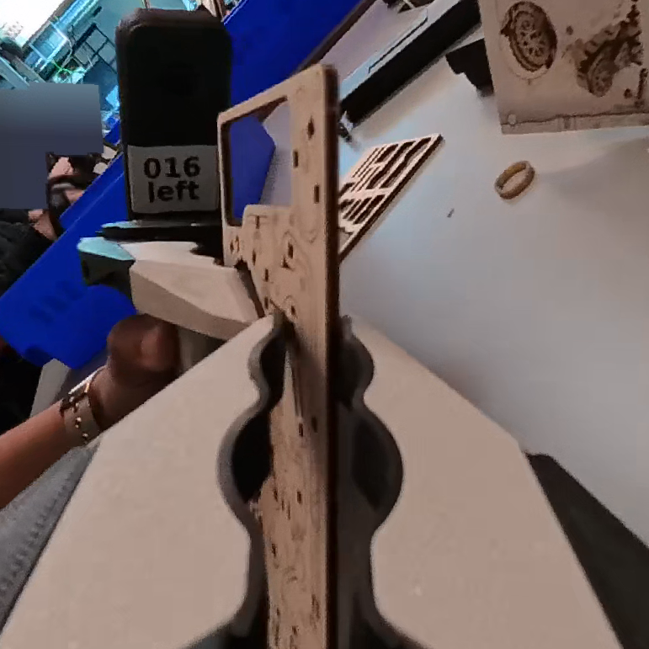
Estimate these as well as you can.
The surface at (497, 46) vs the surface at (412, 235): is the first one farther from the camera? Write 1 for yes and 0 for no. 0
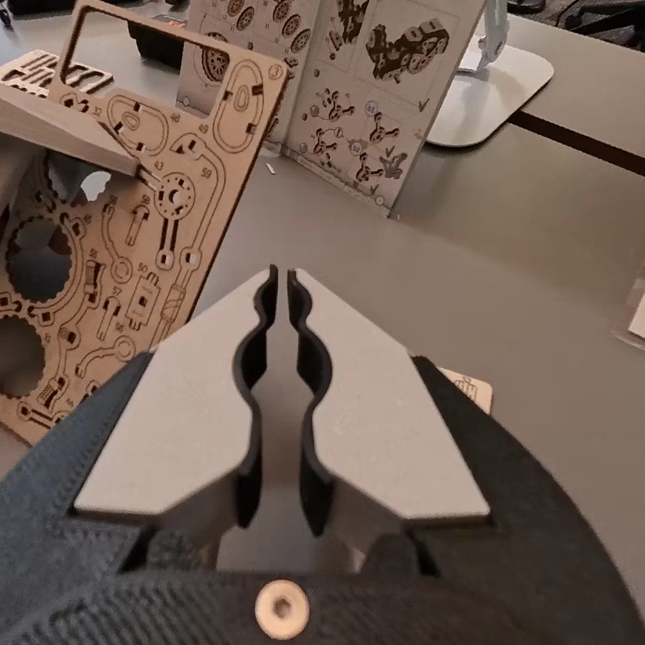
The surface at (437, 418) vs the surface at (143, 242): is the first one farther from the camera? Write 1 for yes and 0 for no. 0
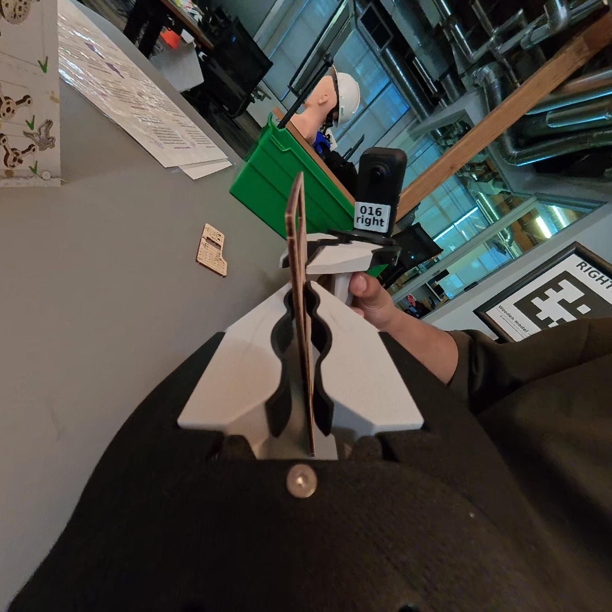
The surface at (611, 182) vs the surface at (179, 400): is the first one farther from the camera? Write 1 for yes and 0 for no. 1
